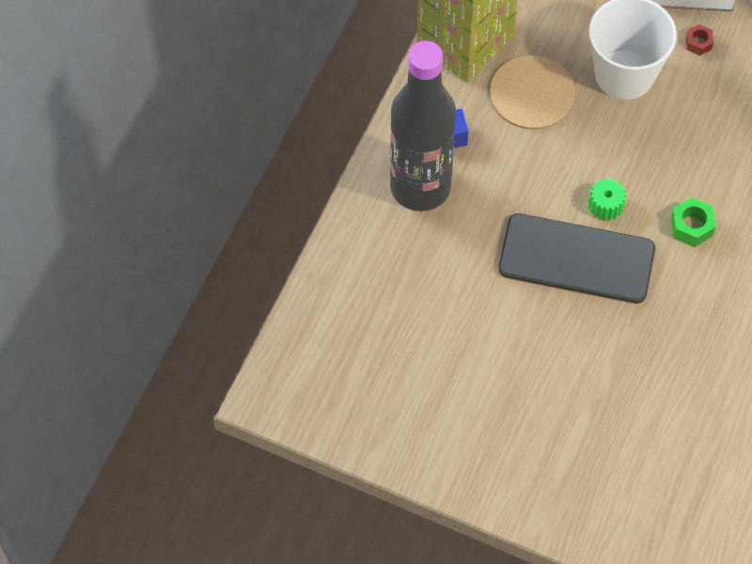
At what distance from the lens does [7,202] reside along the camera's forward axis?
216.0cm

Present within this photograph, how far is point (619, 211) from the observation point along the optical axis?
6.576 feet

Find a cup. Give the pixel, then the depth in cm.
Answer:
(630,46), 209.0 cm

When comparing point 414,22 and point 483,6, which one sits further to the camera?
point 414,22

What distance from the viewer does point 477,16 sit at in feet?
6.516

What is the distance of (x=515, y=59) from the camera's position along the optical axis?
2.090 m

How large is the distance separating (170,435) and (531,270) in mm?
1031

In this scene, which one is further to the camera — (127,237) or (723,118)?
(127,237)

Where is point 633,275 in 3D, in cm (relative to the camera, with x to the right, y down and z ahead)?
(24.5, -0.6, 197.5)

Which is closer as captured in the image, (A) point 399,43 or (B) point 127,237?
(B) point 127,237

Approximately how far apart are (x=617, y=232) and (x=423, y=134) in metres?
0.234

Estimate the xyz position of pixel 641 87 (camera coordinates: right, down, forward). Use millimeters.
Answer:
(263, -192, 2050)

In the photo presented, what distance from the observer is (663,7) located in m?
2.122

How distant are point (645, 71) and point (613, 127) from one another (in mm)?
75

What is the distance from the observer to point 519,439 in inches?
75.10

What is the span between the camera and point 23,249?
7.410 ft

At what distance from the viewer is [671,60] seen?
2.094 meters

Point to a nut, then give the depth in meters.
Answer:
(702, 34), 2.101 meters

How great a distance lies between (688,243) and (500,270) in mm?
185
